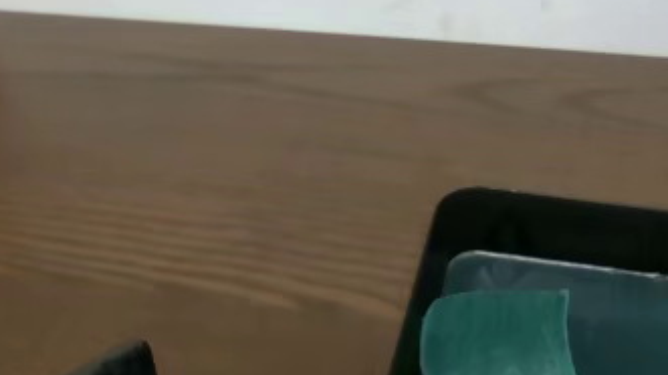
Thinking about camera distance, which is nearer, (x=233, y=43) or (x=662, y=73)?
(x=662, y=73)

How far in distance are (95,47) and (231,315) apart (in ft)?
1.23

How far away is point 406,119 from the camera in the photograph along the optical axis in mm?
485

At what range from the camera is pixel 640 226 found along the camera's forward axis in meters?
0.32

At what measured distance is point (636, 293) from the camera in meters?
0.32

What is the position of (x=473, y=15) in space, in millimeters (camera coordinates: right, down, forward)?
(126, -155, 571)

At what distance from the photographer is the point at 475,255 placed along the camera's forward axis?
13.71 inches

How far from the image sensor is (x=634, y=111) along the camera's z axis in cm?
47.6

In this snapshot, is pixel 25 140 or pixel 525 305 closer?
pixel 525 305

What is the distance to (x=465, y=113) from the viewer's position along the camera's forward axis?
486mm

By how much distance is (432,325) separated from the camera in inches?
11.04

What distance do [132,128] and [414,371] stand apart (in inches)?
12.03

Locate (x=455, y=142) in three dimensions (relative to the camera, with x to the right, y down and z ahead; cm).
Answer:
(8.6, -3.2, 45.6)

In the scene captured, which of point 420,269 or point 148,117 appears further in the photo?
point 148,117

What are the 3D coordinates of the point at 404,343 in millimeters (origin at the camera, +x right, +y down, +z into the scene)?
(30, 65, 275)

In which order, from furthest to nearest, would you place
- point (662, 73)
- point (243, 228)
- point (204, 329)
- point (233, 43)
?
point (233, 43) → point (662, 73) → point (243, 228) → point (204, 329)

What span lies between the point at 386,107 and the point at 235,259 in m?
0.19

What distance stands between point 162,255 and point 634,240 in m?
0.25

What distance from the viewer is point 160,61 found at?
1.926 feet

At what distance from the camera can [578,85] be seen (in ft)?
1.68

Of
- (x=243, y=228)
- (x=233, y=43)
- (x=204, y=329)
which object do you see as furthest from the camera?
(x=233, y=43)

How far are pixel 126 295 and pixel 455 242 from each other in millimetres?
171

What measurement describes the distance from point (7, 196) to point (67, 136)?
0.07 metres
